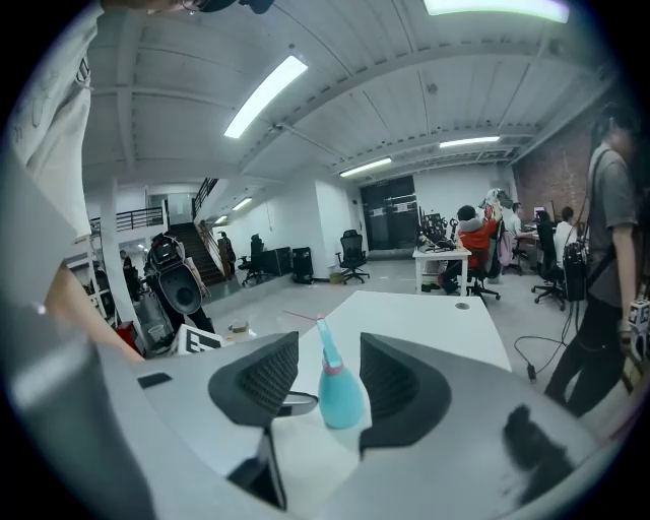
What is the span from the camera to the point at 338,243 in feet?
13.030

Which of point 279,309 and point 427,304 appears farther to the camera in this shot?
point 279,309

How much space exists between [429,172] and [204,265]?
8.205 m

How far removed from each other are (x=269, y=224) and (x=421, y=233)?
13.075 feet

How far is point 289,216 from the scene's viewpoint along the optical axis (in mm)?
3937

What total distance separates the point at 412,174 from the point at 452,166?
1.284 meters

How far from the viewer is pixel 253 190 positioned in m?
4.243

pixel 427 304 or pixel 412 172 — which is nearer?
pixel 427 304

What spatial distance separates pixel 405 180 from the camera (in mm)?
4487

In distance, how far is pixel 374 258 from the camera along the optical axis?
217.59 inches

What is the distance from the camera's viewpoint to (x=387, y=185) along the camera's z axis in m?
4.871

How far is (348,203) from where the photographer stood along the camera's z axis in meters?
4.687

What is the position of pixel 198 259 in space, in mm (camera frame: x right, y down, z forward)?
(-4741, -13, 4582)

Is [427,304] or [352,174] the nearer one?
[427,304]

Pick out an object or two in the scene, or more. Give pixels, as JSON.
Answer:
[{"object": "bottle", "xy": [340, 397]}]

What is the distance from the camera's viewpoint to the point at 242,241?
5.269 metres

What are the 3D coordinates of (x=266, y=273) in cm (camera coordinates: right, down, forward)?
(-181.2, 40.3, 424.9)

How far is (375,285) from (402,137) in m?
3.220
